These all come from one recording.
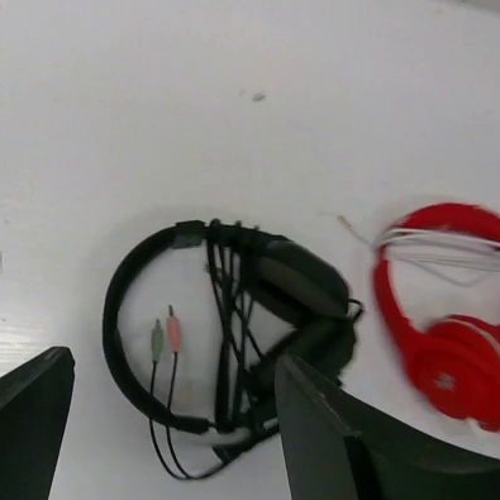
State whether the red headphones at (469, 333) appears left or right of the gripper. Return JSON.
{"answer": "right"}
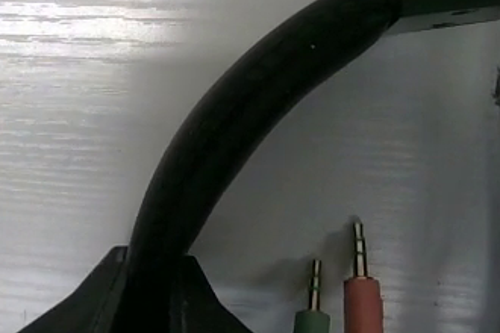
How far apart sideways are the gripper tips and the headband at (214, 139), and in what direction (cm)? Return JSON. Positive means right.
{"right_cm": 1.3}
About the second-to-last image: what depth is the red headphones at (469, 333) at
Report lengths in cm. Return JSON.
{"answer_cm": 39.8}
